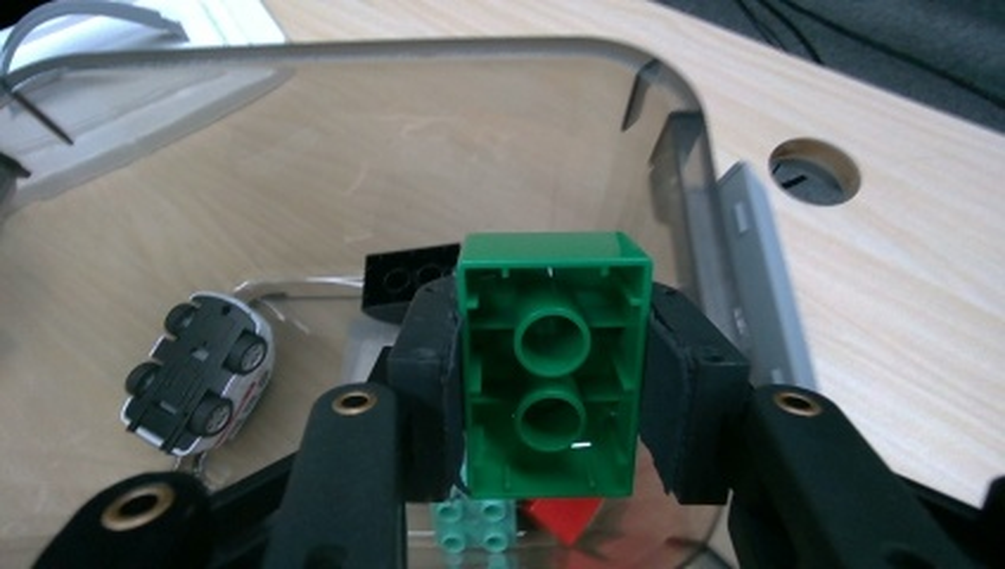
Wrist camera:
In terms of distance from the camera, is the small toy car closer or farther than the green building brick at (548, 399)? farther
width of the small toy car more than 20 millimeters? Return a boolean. true
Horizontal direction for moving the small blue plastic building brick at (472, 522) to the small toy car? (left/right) left
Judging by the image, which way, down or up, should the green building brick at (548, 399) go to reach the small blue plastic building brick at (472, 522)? down
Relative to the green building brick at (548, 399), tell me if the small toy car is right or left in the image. left
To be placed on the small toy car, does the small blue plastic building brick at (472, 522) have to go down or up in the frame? up
